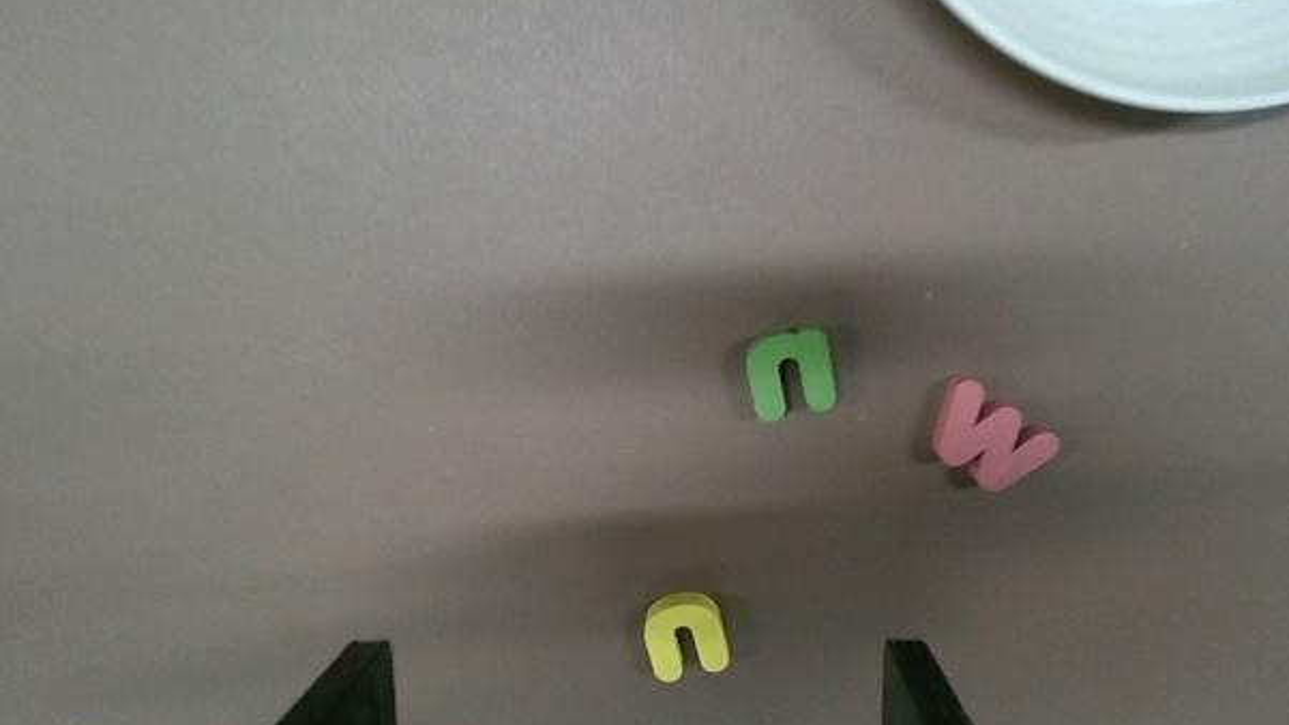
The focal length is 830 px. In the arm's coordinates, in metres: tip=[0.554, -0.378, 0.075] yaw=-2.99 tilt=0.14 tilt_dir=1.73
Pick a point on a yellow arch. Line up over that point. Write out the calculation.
Yellow arch: pixel (687, 608)
Spot straight below the gripper: (657, 489)
Offset right in the picture ≈ 0.008 m
Offset up in the picture ≈ -0.036 m
Picture right, in the arm's axes = (cos(yaw), sin(yaw)) = (cos(-2.99), sin(-2.99)) = (-0.989, -0.151)
Picture up, in the arm's axes = (-sin(yaw), cos(yaw)) = (0.151, -0.989)
Move = offset right × picture right + offset up × picture up = 0.008 × (-0.989, -0.151) + (-0.036) × (0.151, -0.989) = (-0.013, 0.034) m
Target = tip + move = (0.554, -0.378) + (-0.013, 0.034) = (0.541, -0.344) m
Distance to move = √((-0.013)² + 0.034²) = 0.036 m
Lined up before moving (within 0.02 m)? 0.036 ≥ 0.02, so no
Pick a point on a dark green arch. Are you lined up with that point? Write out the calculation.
Dark green arch: pixel (820, 365)
Spot straight below the gripper: (657, 489)
Offset right in the picture ≈ 0.047 m
Offset up in the picture ≈ 0.038 m
Picture right, in the arm's axes = (cos(yaw), sin(yaw)) = (cos(-2.99), sin(-2.99)) = (-0.989, -0.151)
Picture up, in the arm's axes = (-sin(yaw), cos(yaw)) = (0.151, -0.989)
Move = offset right × picture right + offset up × picture up = 0.047 × (-0.989, -0.151) + 0.038 × (0.151, -0.989) = (-0.041, -0.045) m
Target = tip + move = (0.554, -0.378) + (-0.041, -0.045) = (0.513, -0.423) m
Distance to move = √((-0.041)² + (-0.045)²) = 0.061 m
Lined up (within 0.02 m)? 0.061 ≥ 0.02, so no
